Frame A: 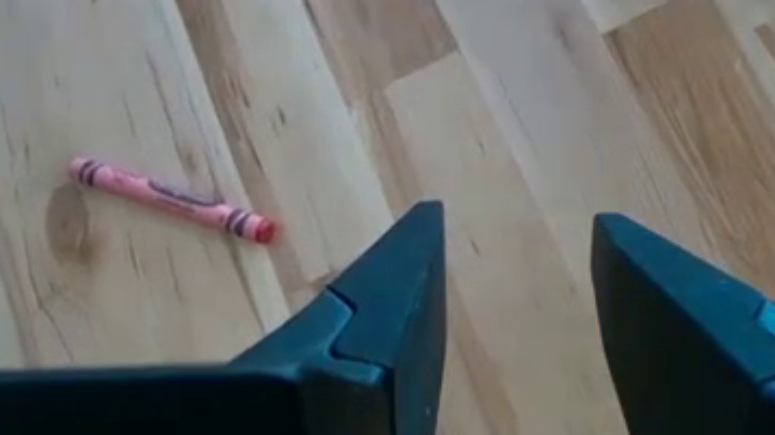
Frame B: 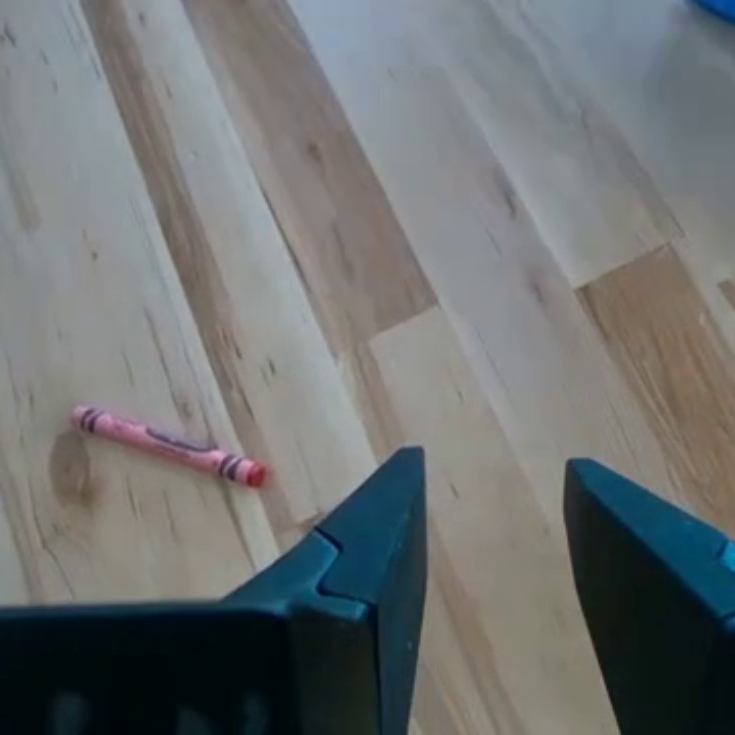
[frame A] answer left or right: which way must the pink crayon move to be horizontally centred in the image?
right
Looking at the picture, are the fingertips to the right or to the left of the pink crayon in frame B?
right
